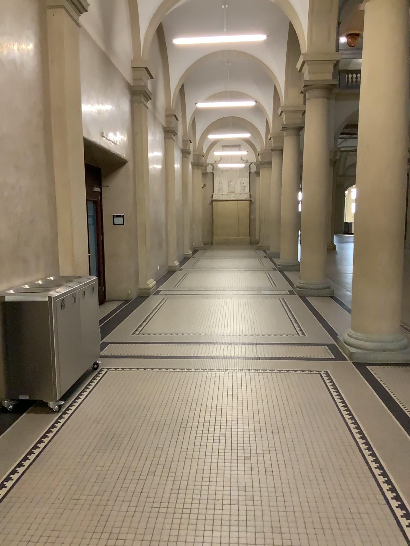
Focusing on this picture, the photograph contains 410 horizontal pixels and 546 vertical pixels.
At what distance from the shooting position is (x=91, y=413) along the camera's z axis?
3.73 meters

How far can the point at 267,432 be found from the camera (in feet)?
11.1

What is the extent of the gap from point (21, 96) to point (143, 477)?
3.52 metres

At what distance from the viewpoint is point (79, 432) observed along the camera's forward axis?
3410 millimetres

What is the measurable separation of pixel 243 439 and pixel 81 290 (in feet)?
7.12

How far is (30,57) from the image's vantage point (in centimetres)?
439

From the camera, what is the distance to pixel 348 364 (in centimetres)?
480

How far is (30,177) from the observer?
14.7 ft

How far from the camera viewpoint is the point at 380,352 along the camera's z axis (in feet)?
16.0

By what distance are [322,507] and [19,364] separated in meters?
2.63

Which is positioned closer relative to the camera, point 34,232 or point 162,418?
point 162,418

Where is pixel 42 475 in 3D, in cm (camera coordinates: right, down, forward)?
(-102, 131, 286)

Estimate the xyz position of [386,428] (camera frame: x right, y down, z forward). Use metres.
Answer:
(1.36, 1.21, 3.39)

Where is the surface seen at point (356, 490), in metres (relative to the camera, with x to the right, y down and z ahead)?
(0.89, 1.31, 2.66)

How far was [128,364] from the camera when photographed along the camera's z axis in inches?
195

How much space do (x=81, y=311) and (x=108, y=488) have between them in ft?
6.90

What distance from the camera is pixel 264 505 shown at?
255 cm

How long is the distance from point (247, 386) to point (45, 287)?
2117mm

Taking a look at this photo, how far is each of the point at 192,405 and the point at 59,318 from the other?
1354 millimetres
